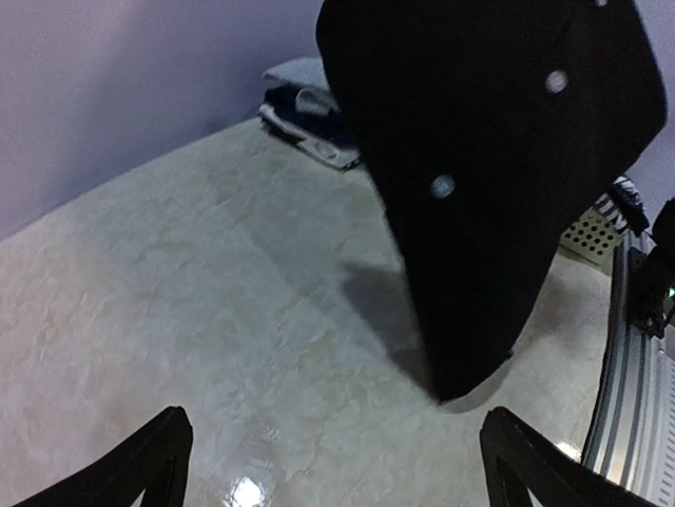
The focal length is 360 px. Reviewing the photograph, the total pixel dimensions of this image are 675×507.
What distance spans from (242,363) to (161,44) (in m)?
0.490

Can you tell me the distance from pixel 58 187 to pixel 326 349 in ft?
1.540

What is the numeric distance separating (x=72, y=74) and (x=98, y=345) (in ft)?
1.226

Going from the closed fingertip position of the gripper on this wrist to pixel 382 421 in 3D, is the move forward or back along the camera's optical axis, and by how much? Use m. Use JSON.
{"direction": "forward", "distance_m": 0.179}

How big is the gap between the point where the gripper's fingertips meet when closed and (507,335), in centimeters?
18.2

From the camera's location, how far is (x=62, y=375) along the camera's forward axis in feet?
0.837

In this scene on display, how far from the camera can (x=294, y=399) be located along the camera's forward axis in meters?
0.279

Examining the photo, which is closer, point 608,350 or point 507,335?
point 507,335

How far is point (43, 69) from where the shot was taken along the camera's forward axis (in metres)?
0.330

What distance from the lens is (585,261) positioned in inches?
17.68

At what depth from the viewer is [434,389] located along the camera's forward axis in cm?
29.1

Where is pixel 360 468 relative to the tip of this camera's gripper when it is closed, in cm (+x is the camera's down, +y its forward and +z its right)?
(11.6, 14.8, 1.9)

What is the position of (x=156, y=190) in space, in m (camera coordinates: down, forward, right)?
(-0.083, 0.473, -0.258)

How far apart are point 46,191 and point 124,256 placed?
21.6 centimetres

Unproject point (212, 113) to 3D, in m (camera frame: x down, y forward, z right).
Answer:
(-0.252, 0.615, -0.229)

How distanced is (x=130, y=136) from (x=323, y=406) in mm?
502

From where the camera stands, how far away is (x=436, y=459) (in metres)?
0.247

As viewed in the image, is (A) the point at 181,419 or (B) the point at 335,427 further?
(B) the point at 335,427

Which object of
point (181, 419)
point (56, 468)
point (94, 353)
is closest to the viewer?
point (181, 419)

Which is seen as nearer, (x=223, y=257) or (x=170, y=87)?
(x=223, y=257)

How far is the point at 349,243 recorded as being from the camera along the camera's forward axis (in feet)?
1.408

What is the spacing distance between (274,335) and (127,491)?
27.0 centimetres

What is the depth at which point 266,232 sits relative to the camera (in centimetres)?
42.9

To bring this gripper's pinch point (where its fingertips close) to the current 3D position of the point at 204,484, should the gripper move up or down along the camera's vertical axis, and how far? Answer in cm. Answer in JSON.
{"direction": "down", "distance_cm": 12.3}

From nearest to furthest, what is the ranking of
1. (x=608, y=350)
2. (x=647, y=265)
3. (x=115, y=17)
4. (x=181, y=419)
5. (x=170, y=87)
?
(x=181, y=419) < (x=608, y=350) < (x=115, y=17) < (x=647, y=265) < (x=170, y=87)

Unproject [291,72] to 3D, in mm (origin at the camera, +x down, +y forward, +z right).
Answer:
(-283, 530, -70)

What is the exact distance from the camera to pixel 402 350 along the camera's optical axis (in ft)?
1.065
